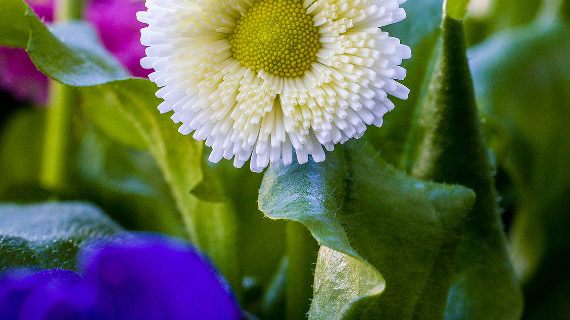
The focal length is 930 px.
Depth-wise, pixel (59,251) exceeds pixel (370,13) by 0.8 inches.
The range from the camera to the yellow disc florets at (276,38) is 4.9 inches.
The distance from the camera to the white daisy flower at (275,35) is 4.9 inches.
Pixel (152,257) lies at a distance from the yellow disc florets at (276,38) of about 1.3 inches.
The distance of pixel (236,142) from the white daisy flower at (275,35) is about 0.6 inches.
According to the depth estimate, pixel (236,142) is 4.8 inches from the camera.
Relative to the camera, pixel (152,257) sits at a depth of 4.5 inches.
